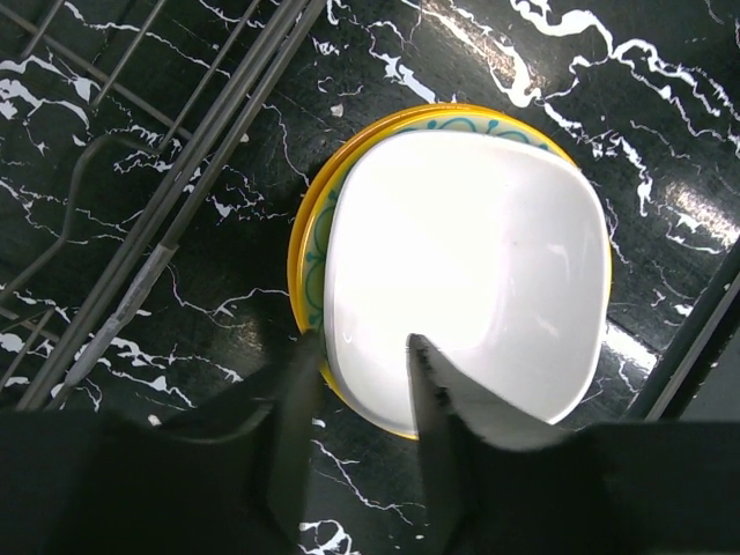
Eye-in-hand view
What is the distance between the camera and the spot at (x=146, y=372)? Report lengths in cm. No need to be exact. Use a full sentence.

From the lens, the spot at (x=146, y=372) is about 23 centimetres away.

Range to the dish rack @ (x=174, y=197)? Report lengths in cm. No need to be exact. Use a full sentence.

Measured from the camera, the dish rack @ (x=174, y=197) is 22 centimetres away.

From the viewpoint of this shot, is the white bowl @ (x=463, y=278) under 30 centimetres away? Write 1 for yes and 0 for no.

1

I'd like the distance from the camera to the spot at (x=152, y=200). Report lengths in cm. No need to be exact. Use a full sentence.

The depth of the spot at (x=152, y=200) is 22 centimetres.

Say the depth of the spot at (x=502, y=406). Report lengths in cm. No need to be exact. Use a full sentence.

The z-distance from the camera to the spot at (x=502, y=406) is 8 centimetres.

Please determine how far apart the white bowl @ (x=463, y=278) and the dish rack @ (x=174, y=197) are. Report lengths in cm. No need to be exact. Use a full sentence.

The real-world distance between the white bowl @ (x=463, y=278) and the dish rack @ (x=174, y=197) is approximately 15 centimetres.

